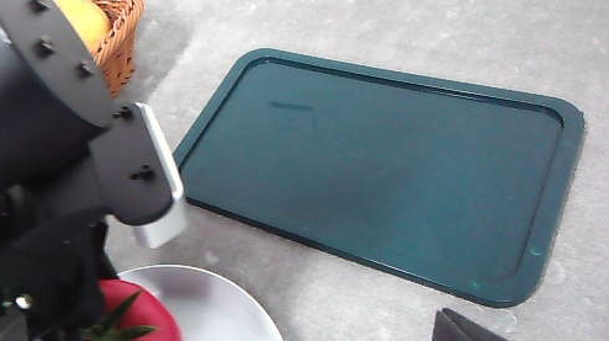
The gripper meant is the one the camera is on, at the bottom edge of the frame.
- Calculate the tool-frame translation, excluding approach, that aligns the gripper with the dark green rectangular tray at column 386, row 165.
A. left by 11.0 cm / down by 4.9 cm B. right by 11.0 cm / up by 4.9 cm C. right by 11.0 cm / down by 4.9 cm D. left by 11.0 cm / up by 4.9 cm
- C
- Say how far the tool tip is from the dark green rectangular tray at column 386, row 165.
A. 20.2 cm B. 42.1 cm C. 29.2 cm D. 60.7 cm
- C
